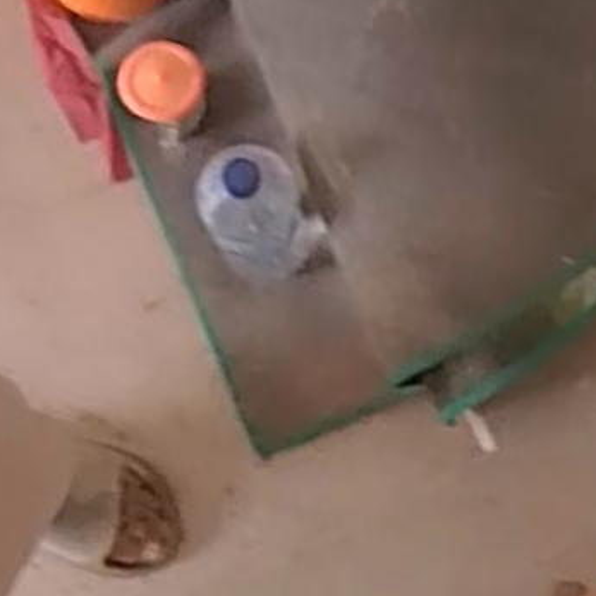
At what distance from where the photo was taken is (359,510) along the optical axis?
4.159 ft

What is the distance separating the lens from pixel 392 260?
1.083 meters

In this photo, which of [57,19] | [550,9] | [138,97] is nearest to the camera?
[550,9]

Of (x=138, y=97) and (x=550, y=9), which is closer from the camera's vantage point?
(x=550, y=9)

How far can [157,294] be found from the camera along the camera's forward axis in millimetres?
1327

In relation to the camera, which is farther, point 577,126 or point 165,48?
point 165,48

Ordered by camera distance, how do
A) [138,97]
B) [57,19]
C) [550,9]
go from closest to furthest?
[550,9] < [138,97] < [57,19]

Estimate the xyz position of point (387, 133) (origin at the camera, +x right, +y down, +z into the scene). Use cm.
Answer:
(7.6, -14.0, 107.4)

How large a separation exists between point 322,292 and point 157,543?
0.297 metres

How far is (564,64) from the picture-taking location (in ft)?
3.445

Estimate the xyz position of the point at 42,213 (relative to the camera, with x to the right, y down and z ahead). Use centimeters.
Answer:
(-26.9, -8.9, 134.2)

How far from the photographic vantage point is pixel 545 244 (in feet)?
3.512

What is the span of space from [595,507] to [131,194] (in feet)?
1.857

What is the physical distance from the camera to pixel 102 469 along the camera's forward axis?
1.271 meters

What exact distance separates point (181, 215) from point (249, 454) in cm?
25.6

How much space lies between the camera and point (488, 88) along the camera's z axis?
1052mm

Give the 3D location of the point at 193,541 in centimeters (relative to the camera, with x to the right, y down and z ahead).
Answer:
(-10.4, 24.1, 127.7)

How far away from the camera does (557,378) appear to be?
4.082ft

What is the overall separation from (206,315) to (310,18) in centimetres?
36.9

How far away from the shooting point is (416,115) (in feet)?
3.485

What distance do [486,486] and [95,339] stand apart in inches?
16.69

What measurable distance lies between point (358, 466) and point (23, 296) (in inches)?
15.27

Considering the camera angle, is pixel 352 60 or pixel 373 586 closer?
pixel 352 60
